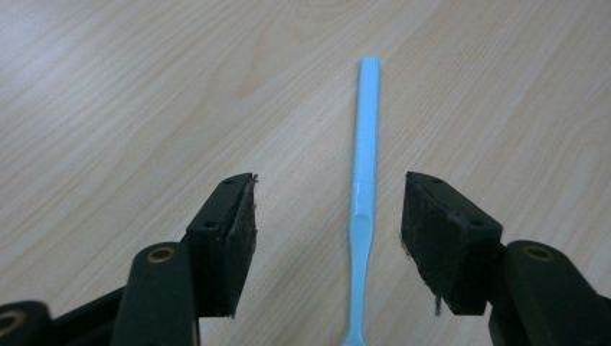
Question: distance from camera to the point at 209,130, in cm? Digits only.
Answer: 17.8

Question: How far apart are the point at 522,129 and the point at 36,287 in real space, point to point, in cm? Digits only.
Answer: 26.6

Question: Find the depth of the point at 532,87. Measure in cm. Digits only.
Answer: 19.5

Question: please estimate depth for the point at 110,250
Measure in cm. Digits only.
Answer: 15.1

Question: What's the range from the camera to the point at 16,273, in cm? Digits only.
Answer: 14.5

